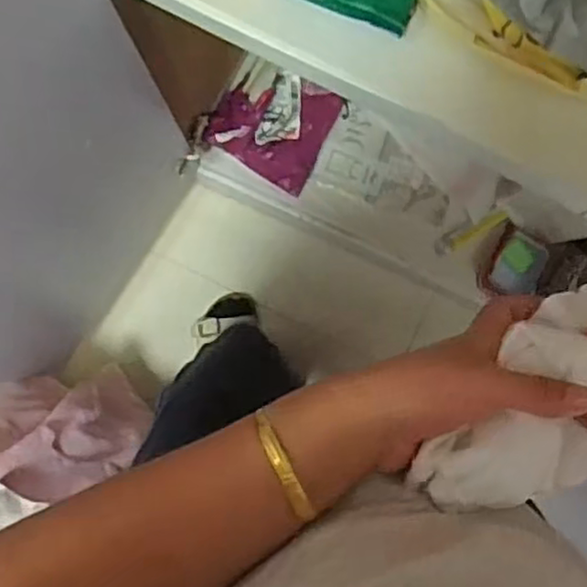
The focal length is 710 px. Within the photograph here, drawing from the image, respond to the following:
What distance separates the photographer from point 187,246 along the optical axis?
1273 millimetres

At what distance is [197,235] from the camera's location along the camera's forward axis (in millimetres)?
1272

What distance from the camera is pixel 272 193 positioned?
1.147m

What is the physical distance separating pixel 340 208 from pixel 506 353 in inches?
32.21

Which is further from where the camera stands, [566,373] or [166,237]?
[166,237]

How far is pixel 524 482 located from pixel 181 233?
3.290ft

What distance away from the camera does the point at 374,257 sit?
1.167 metres

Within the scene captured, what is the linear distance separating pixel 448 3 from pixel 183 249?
85.5 centimetres

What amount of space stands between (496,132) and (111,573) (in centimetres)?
44.7

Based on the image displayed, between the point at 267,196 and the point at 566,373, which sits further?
the point at 267,196

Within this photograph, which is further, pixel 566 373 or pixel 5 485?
pixel 5 485

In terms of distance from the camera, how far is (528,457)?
1.097 feet

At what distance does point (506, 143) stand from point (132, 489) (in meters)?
0.421

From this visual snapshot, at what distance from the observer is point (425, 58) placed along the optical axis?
568mm

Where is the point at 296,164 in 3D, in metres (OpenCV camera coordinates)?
(0.009, -0.204, 1.129)

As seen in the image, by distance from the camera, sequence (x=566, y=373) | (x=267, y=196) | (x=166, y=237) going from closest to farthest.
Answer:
(x=566, y=373) → (x=267, y=196) → (x=166, y=237)

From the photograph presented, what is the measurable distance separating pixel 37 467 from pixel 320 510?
61.6 centimetres

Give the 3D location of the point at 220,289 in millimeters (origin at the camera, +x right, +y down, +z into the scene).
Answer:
(-125, -7, 1291)

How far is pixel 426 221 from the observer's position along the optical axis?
1.146m

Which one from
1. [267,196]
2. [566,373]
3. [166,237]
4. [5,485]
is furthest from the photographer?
[166,237]

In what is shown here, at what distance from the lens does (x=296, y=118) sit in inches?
43.79

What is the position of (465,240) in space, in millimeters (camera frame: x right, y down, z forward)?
(280, -86, 1117)

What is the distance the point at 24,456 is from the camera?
0.844 metres
